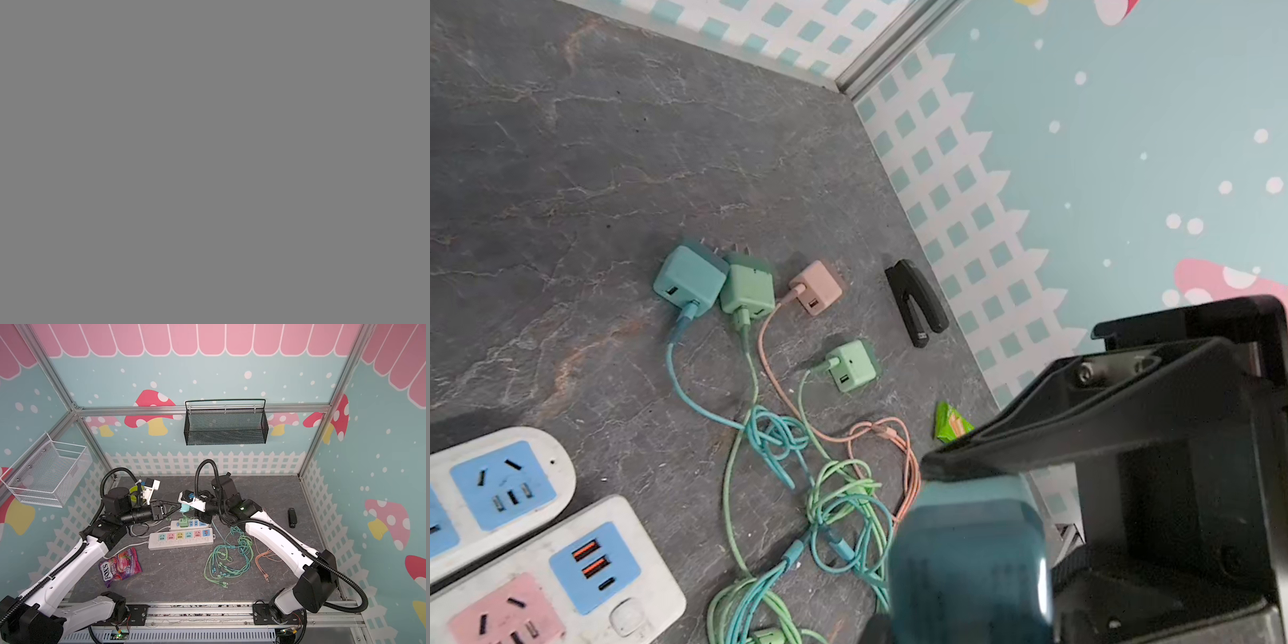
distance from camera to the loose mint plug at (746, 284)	19.2 inches
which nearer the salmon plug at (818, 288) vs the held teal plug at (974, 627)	The held teal plug
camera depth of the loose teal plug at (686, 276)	17.8 inches
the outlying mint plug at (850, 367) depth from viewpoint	21.2 inches
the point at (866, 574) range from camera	18.1 inches
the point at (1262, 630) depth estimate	4.2 inches
